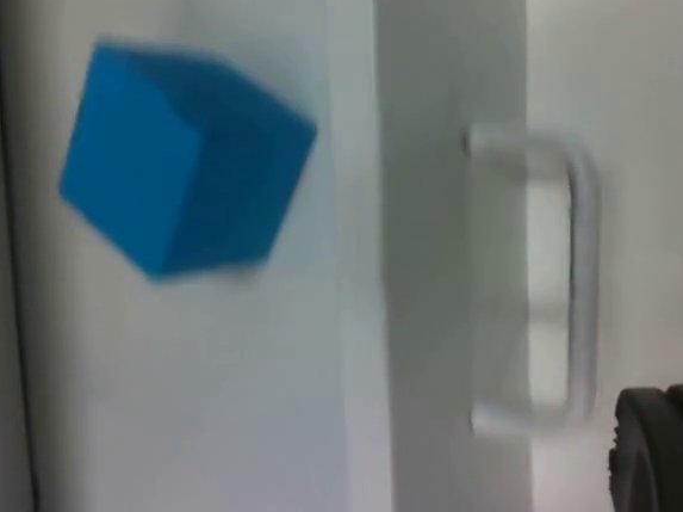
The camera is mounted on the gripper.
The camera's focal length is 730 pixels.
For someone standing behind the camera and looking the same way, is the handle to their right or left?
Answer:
right
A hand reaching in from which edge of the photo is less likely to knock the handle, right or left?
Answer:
left
